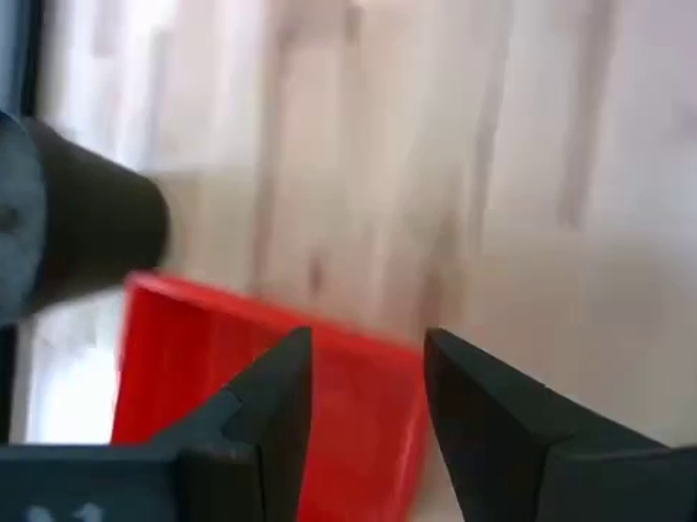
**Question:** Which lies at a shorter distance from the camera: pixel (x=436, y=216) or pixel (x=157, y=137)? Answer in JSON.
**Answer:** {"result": "pixel (x=436, y=216)"}

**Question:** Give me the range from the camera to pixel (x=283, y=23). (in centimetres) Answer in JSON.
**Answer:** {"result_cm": 27.7}

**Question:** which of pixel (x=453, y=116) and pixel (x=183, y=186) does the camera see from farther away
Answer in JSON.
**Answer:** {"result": "pixel (x=183, y=186)"}

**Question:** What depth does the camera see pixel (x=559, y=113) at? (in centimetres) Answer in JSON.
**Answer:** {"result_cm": 21.7}

